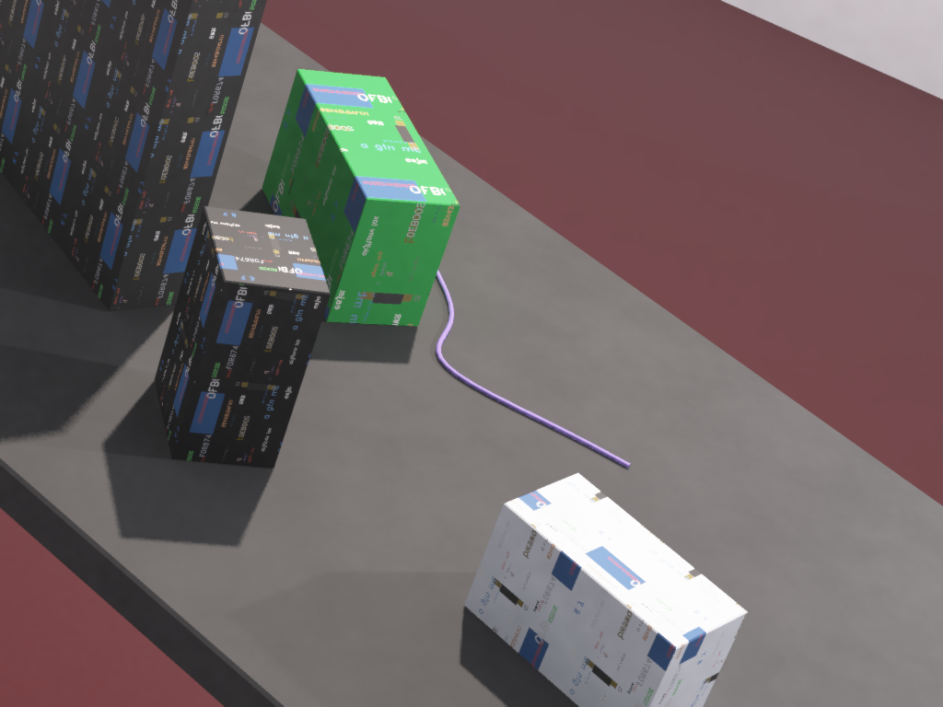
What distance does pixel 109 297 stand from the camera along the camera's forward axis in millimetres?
1546

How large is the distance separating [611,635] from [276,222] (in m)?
0.316

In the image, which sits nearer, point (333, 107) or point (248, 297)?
point (248, 297)

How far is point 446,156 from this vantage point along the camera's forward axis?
1.848m

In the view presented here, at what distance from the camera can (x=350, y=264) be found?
62.61 inches

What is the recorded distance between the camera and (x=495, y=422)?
1.578 metres

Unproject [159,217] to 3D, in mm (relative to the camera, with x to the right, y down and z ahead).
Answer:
(-192, -84, 1522)

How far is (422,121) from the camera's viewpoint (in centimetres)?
387.7

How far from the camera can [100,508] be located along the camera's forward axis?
4.553ft

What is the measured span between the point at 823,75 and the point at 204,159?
3.112 meters

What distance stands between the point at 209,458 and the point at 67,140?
0.251 m

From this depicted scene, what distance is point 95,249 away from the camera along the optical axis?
5.096ft

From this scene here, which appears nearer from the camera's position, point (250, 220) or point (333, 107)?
point (250, 220)

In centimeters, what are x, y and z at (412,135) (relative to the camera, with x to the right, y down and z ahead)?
(-4.0, -14.5, 164.8)

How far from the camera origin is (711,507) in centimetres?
157.2

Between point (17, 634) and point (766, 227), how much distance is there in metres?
1.685

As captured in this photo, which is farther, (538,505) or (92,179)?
(92,179)
